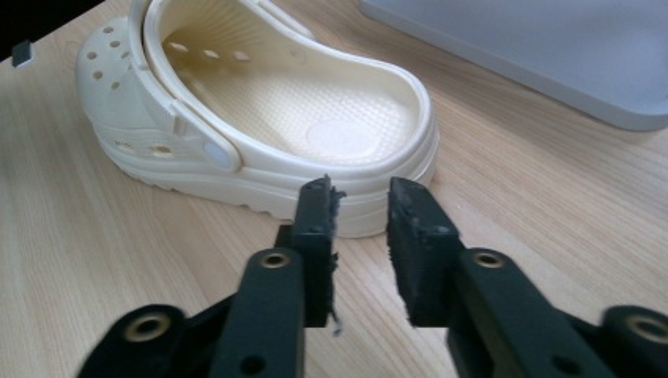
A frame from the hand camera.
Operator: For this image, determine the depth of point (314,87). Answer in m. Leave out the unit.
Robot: 0.199
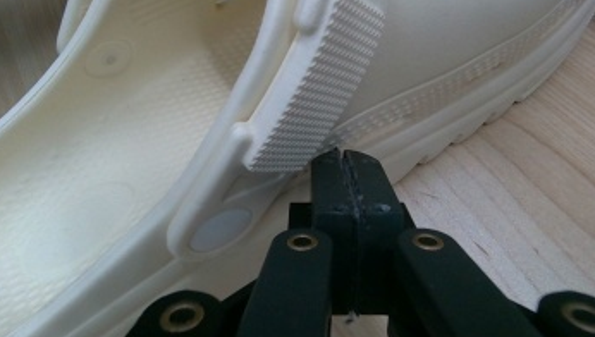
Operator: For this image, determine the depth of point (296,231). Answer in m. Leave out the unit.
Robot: 0.075
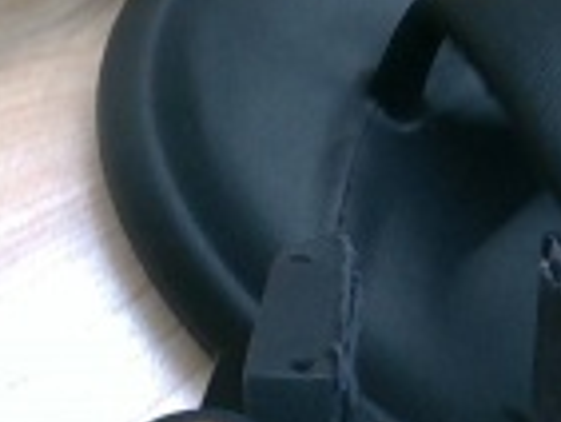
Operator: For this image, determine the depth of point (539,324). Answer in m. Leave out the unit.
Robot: 0.110
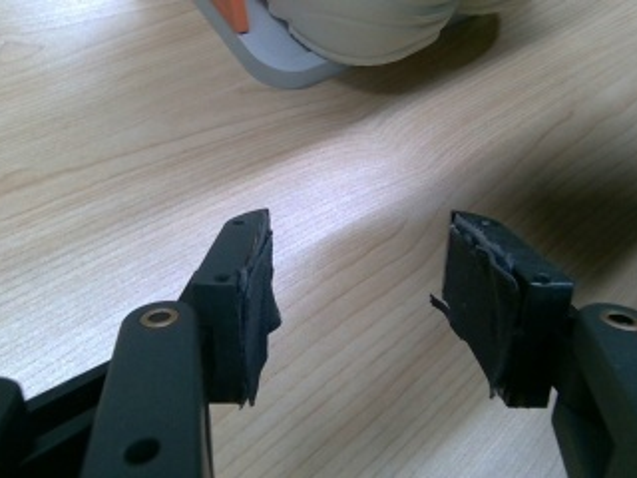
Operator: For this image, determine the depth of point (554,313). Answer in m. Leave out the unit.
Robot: 0.074
